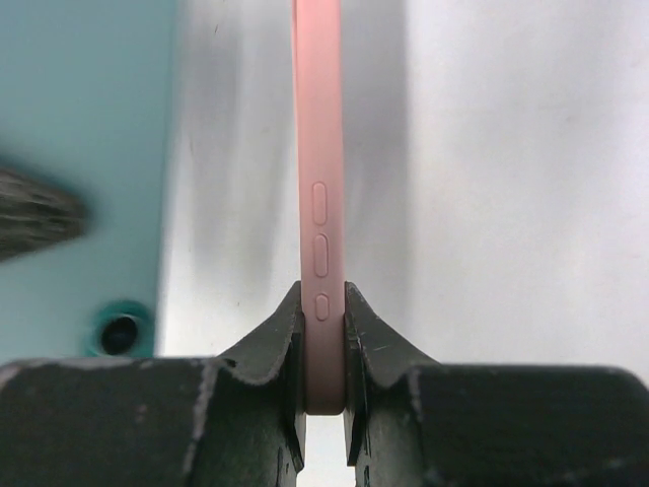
**Question:** Less than 0.3 m from the camera: is that where the spot at (257, 307) is? (Y/N)
**Answer:** Y

**Question:** Can you tell if the spot at (519, 204) is closer to the camera than the spot at (318, 201)? (Y/N)
**Answer:** N

**Question:** Looking at this photo, what's the depth of the spot at (570, 159) (m)? Roughly is fine.
**Answer:** 0.17

